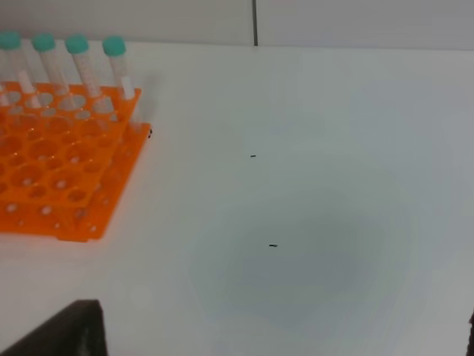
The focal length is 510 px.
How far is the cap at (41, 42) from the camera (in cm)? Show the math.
Physical size ~ 2.0 cm
Edge pixels: (33, 45), (54, 39)
Size in the image = sqrt((54 - 33)**2 + (45 - 39)**2) = 22 px
Distance = focal length * physical size / size in the image = 510 * 2.0 / 22 = 46.4 cm
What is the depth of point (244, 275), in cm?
44.9
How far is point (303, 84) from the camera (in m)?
0.627
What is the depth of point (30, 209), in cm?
45.4
